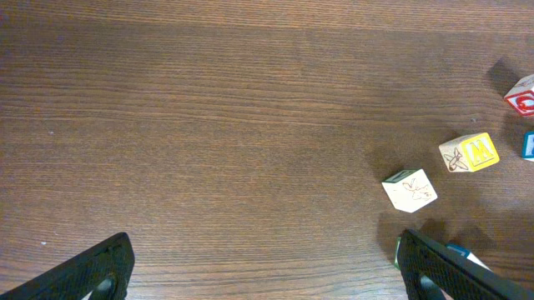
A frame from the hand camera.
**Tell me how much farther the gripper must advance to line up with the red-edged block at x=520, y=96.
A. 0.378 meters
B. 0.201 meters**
B

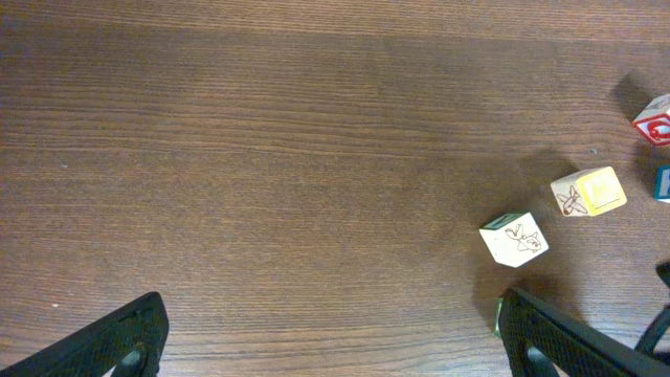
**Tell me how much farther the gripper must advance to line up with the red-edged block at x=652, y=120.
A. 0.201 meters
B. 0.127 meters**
A

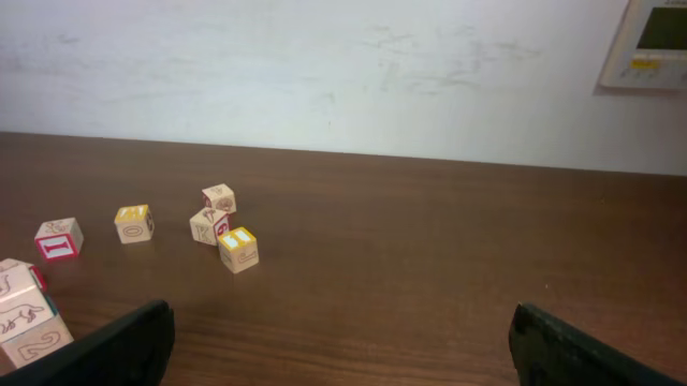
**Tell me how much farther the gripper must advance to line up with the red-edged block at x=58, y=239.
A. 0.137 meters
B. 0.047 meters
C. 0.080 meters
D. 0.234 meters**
D

